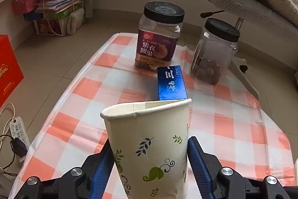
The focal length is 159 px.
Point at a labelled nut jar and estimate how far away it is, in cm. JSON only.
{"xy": [159, 39], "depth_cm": 34.1}
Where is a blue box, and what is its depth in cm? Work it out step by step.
Pixel: (172, 83)
Edges: (157, 83), (184, 82)
Apparent size = √((184 - 157)² + (83 - 82)²) = 27 px
Actual size ≈ 5.7 cm
Depth = focal length × actual size / apparent size = 159 × 5.7 / 27 = 33.6 cm
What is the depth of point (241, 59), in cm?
90.2
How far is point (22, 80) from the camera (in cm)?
67.4
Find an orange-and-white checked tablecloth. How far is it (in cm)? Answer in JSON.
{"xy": [114, 86], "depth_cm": 37.2}
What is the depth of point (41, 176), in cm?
21.1
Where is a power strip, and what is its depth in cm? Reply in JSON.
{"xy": [19, 132], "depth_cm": 46.8}
